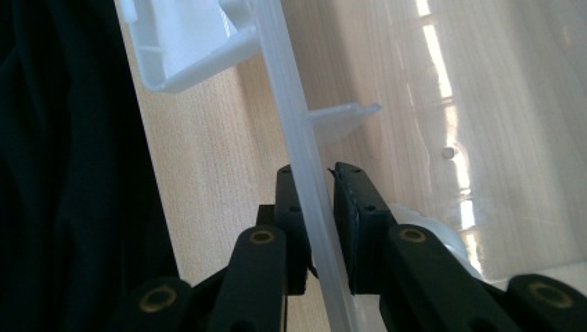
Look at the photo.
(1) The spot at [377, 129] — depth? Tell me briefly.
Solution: Around 15.9 centimeters.
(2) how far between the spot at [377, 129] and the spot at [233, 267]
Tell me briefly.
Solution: Around 12.0 centimeters.
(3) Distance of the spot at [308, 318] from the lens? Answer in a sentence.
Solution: It's roughly 16.2 centimeters from the lens.
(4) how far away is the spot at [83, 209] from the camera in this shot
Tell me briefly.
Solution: About 17.2 centimeters.
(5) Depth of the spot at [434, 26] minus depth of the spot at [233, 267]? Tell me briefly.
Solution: Roughly 9.5 centimeters.
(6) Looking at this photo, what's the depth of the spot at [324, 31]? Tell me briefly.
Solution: Around 16.0 centimeters.
